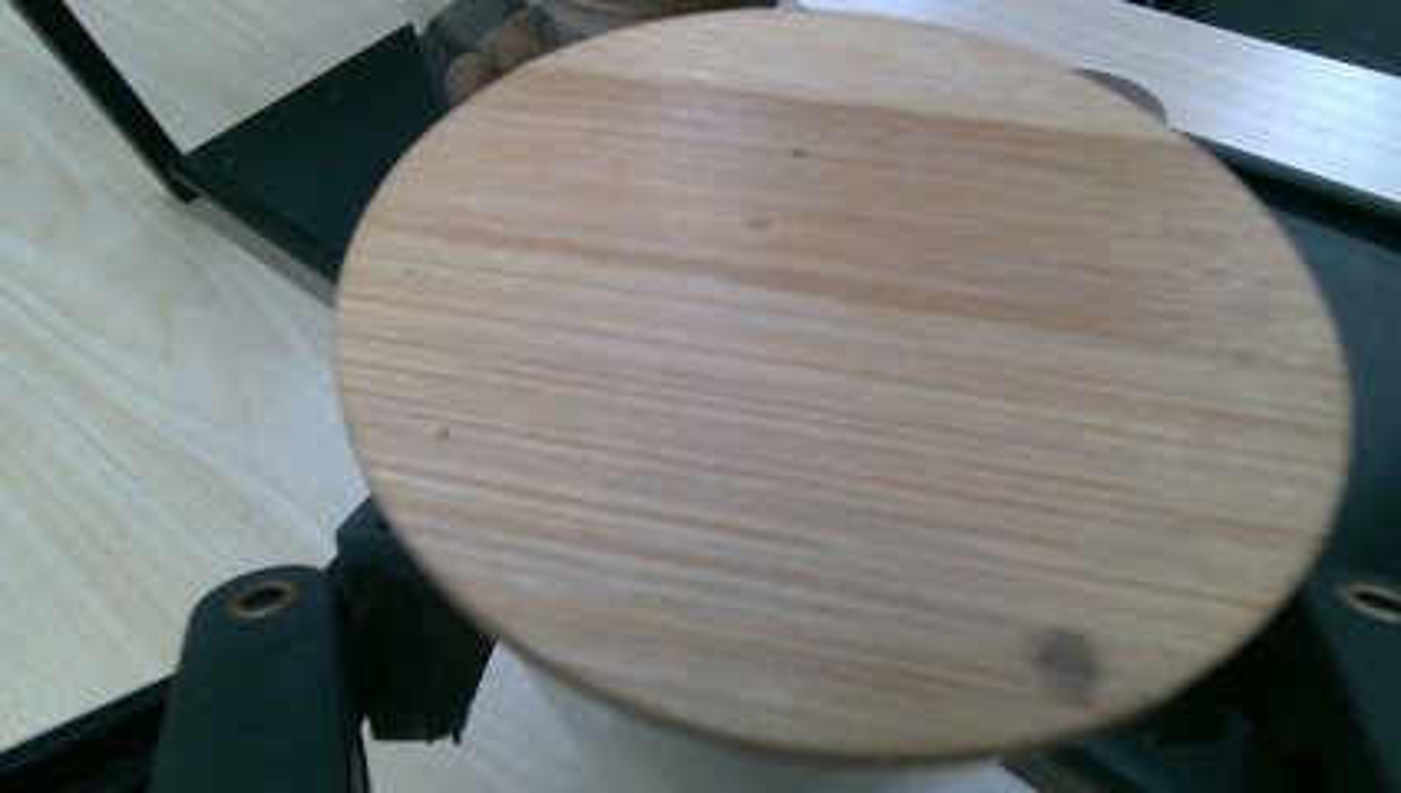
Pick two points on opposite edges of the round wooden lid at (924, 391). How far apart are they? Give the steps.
Real size ≈ 6.0 cm
Edge pixels: (334, 346), (1349, 424)
Apparent size = √((1349 - 334)² + (424 - 346)²) = 1018 px
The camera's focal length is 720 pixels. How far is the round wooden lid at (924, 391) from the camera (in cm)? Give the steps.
Distance = focal length × real size / apparent size = 720 × 6.0 / 1018 = 4.2 cm
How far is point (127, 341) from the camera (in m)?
0.214
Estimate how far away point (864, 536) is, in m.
0.038
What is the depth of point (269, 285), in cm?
22.6
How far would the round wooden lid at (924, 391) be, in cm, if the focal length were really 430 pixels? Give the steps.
Distance = focal length × real size / apparent size = 430 × 6.0 / 1018 = 2.5 cm
